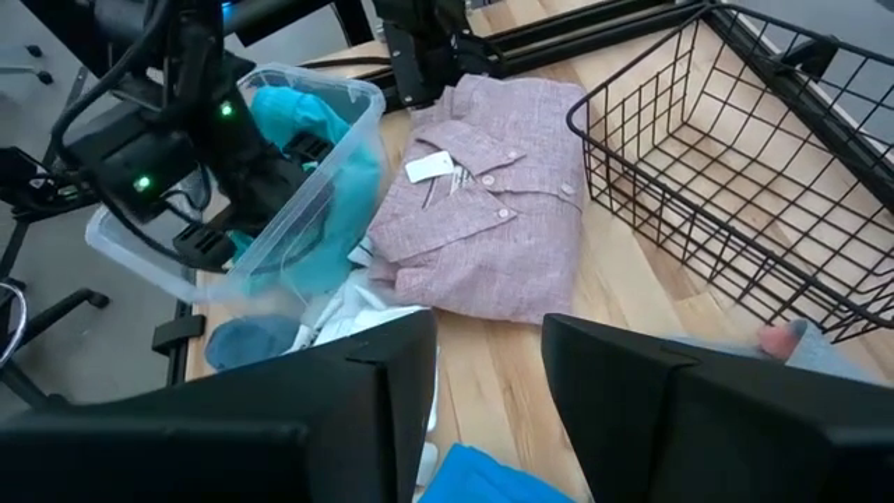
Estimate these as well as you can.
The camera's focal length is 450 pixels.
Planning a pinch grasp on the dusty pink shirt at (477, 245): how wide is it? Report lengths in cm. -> Looks like 19.7 cm.
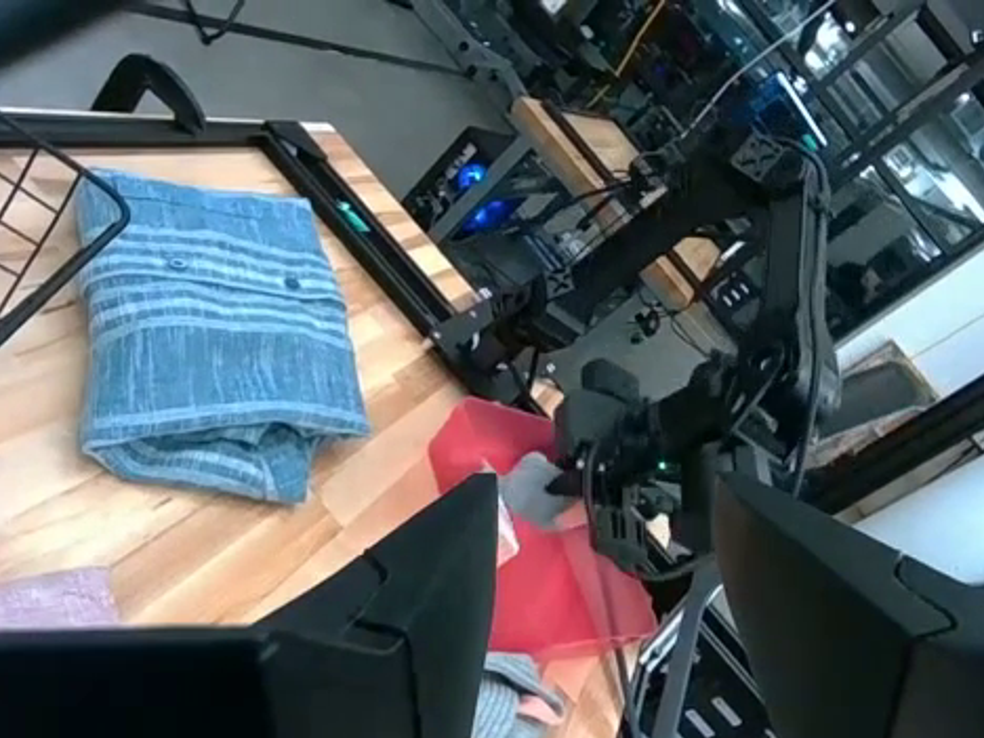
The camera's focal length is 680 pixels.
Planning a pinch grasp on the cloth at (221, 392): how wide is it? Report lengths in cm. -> Looks like 20.1 cm.
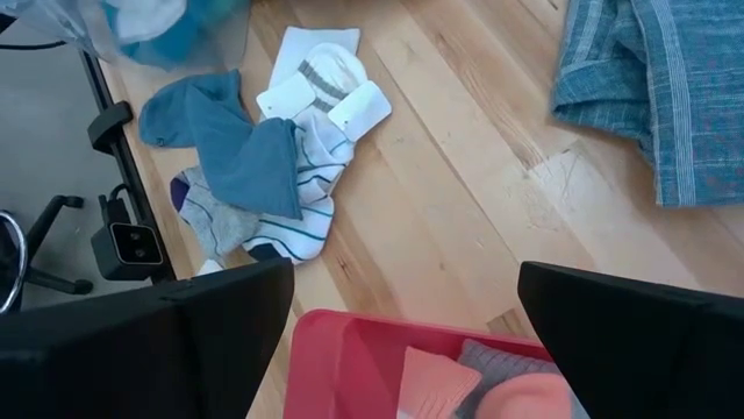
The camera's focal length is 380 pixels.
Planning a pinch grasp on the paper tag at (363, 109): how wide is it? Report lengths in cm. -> Looks like 3.3 cm.
